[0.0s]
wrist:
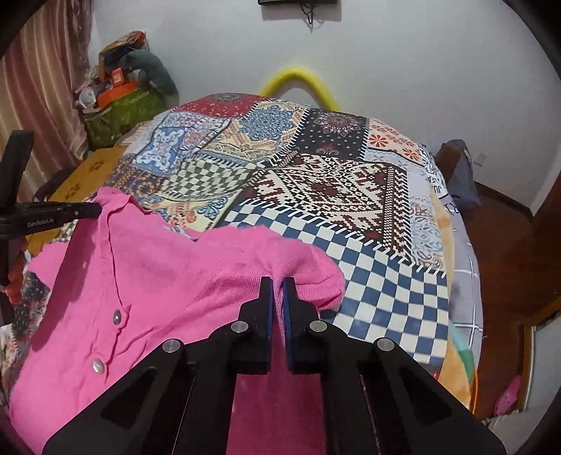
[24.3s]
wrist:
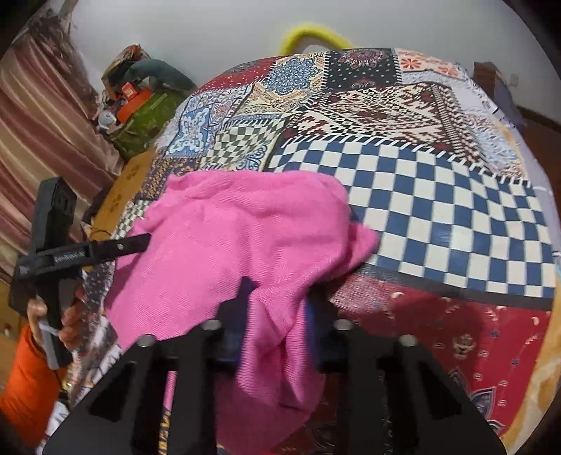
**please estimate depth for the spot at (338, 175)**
around 6 in

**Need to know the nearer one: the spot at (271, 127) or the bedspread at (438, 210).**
the bedspread at (438, 210)

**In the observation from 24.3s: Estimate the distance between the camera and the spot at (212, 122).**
around 17 in

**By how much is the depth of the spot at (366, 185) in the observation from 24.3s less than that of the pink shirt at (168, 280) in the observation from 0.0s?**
1 in

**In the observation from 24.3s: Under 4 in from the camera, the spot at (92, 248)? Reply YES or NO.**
NO

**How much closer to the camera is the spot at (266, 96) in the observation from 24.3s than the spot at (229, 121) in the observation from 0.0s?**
4 in

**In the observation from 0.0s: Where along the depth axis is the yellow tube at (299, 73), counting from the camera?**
around 38 in

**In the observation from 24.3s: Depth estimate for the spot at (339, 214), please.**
around 5 in

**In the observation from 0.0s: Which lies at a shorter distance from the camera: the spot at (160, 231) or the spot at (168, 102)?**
the spot at (160, 231)

